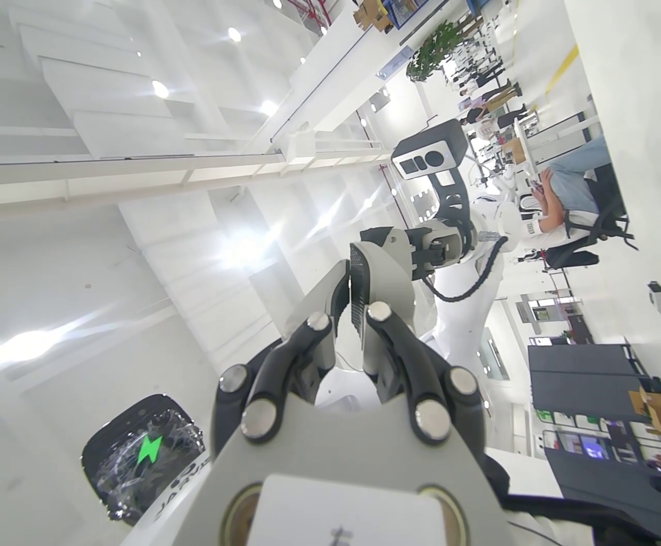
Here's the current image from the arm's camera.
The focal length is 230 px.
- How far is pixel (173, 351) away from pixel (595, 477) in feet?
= 22.1
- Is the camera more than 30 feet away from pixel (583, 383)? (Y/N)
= N
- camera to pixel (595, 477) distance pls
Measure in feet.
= 10.2
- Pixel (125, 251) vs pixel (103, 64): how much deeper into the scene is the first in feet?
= 3.4
